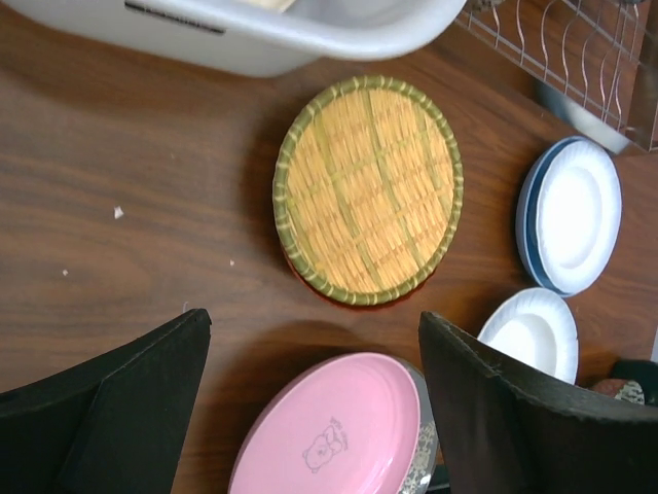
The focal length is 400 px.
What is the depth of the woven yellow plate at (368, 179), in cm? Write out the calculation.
Actual size ≈ 17.4 cm
Edge pixels: (368, 76), (368, 304)
Size in pixels = 304 - 76 = 228 px
Distance from the camera = focal length × actual size / size in pixels = 400 × 17.4 / 228 = 30.5 cm
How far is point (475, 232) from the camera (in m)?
0.449
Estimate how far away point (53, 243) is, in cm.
25.5
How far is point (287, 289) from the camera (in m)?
0.341
